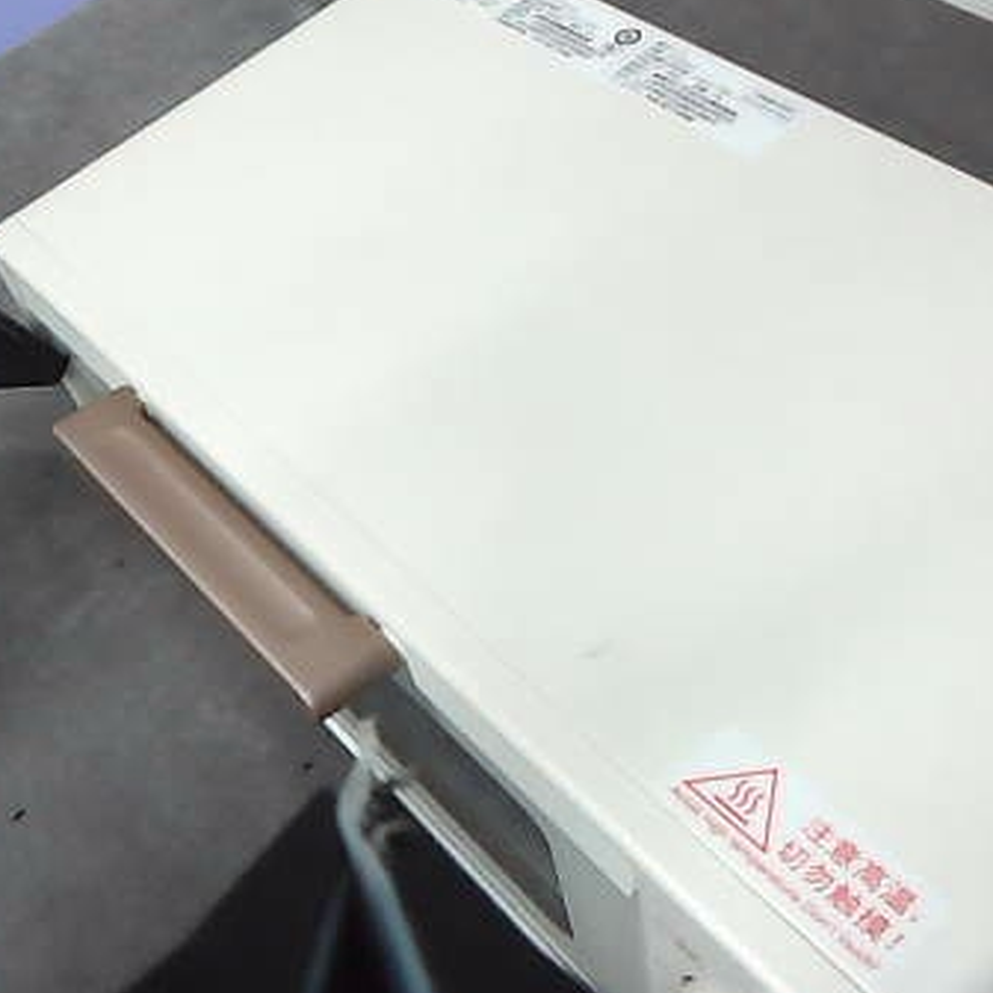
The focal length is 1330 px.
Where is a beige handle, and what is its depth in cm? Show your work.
Location: (326, 648)
Opposite edges: (192, 578), (252, 522)
Apparent size = √((252 − 192)² + (578 − 522)²) = 82 px
True size ≈ 2.2 cm
Distance from the camera = focal length × true size ÷ apparent size = 1330 × 2.2 ÷ 82 = 35.7 cm
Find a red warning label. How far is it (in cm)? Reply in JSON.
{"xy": [740, 796], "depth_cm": 27.0}
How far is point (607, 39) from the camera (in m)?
0.421
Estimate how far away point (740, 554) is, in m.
0.302
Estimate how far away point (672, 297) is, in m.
0.352
